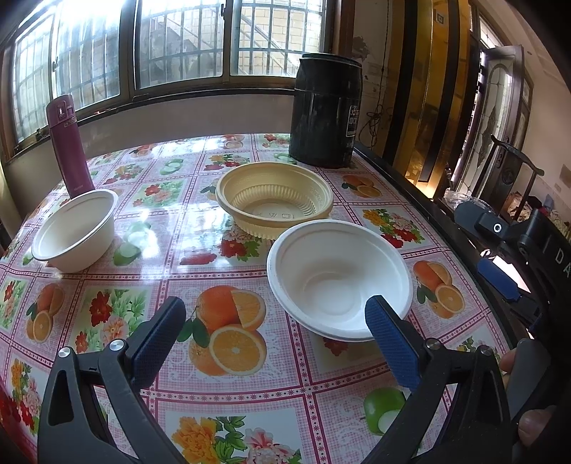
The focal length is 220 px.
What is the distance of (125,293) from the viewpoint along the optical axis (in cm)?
18.8

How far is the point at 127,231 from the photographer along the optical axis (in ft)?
0.854

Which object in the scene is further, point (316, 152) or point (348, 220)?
point (316, 152)

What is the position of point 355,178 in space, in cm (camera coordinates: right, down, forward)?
(16.5, -11.3, 41.6)

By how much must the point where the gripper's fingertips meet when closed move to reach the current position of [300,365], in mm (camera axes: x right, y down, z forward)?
(21, 70, 23)

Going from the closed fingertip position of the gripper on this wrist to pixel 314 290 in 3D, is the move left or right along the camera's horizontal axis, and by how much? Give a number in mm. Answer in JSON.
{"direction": "right", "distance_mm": 39}

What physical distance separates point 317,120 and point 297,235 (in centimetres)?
29.8

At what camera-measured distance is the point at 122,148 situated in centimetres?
98.7

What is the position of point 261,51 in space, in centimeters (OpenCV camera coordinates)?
(-8.4, -114.5, 103.0)

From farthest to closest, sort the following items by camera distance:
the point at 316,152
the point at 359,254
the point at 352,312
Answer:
1. the point at 316,152
2. the point at 359,254
3. the point at 352,312

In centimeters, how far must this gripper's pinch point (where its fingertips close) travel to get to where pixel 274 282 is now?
3.0

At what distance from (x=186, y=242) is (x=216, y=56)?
1.353m

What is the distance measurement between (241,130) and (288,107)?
296 mm

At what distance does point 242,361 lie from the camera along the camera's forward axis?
15.4 centimetres

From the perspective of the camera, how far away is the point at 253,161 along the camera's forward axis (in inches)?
17.51

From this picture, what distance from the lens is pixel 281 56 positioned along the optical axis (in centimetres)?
108.0

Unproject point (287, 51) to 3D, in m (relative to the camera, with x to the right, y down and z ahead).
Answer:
(0.086, -1.180, 1.065)

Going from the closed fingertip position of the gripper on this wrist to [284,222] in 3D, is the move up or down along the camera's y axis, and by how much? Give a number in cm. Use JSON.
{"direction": "up", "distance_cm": 4.6}

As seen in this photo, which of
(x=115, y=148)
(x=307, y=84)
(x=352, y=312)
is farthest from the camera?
(x=115, y=148)

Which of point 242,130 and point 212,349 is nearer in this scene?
point 212,349

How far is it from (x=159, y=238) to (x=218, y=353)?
16.7 centimetres

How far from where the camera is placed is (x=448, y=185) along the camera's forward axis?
1337mm

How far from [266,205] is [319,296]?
157 mm

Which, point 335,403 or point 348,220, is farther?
point 348,220

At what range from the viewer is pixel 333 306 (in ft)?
0.646

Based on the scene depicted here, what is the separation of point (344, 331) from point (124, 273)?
0.754 feet

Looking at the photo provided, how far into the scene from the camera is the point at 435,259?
0.245m
